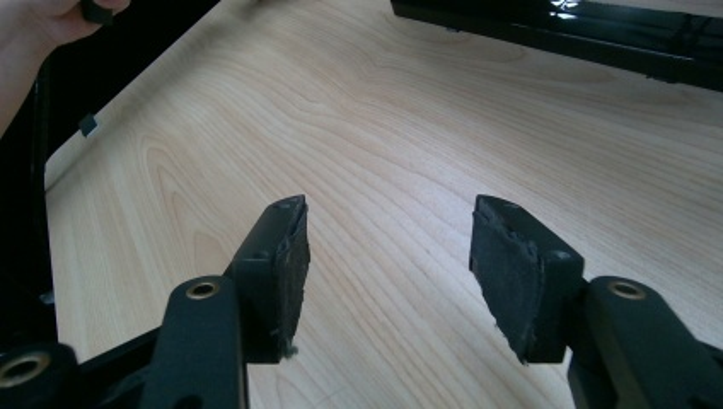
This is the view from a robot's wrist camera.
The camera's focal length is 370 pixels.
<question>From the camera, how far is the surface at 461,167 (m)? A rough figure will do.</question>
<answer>0.20 metres</answer>
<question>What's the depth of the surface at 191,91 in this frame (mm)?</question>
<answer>381 millimetres</answer>
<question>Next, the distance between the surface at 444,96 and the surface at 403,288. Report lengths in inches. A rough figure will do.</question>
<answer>5 inches</answer>
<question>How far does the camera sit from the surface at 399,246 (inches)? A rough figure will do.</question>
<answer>7 inches</answer>
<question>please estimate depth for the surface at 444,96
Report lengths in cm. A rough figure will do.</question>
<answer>23 centimetres</answer>
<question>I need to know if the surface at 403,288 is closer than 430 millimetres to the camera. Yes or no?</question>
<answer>yes</answer>
